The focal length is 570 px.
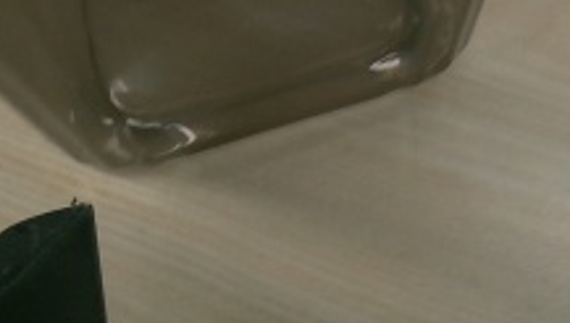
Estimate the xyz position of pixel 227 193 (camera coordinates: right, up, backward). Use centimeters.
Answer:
(-1.5, -0.9, -15.6)

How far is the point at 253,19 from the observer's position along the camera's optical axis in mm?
184

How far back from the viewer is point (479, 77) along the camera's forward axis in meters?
0.165

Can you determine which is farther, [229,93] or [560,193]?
[229,93]

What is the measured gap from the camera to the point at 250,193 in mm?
155

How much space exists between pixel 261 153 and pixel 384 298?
53mm

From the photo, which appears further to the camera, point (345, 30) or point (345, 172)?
point (345, 30)

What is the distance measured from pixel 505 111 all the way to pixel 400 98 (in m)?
0.030

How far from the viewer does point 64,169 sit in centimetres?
16.6

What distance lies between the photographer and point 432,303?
0.133 metres

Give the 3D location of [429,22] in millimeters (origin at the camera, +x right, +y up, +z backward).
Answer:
(45, 43, -174)

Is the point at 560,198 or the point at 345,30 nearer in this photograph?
the point at 560,198

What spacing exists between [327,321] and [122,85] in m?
0.092

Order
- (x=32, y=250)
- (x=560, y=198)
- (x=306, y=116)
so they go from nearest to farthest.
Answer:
(x=32, y=250) < (x=560, y=198) < (x=306, y=116)

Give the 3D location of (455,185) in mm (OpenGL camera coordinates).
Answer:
(45, -6, -148)

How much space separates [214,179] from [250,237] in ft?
0.068

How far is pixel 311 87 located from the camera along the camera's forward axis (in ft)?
0.553

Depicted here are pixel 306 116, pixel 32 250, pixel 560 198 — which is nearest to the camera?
pixel 32 250

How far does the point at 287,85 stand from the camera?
17.0 cm

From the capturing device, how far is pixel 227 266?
0.145 meters

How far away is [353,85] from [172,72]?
0.055 m

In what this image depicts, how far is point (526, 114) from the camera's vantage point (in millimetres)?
157
